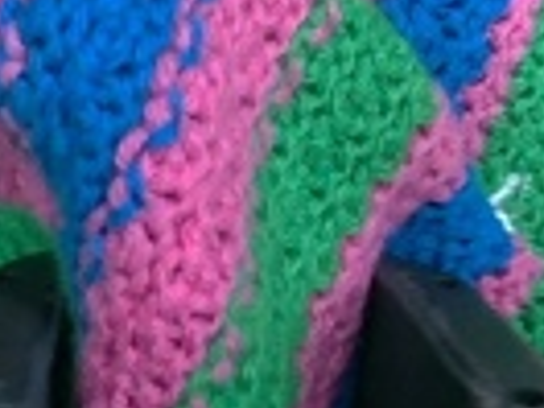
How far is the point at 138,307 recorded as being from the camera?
2.83 inches

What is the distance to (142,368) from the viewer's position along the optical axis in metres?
0.072

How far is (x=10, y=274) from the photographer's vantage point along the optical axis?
82 mm

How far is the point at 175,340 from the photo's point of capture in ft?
0.237

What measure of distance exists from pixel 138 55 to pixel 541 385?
4.1 cm

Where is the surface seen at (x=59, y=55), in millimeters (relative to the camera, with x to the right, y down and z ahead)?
(-17, -12, 71)

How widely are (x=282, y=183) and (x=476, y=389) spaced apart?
2.3cm

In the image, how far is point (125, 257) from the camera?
7.2 centimetres

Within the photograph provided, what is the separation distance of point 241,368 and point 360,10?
0.033m

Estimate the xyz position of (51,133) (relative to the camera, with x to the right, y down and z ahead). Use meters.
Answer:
(-0.018, -0.006, 0.072)

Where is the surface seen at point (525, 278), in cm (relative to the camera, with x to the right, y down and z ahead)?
(2.4, 0.7, 9.2)

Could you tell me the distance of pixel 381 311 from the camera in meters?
0.084

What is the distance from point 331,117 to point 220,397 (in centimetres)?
2.6

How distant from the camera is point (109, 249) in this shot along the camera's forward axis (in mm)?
72

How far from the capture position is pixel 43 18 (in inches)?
2.81

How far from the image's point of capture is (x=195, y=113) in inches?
2.88
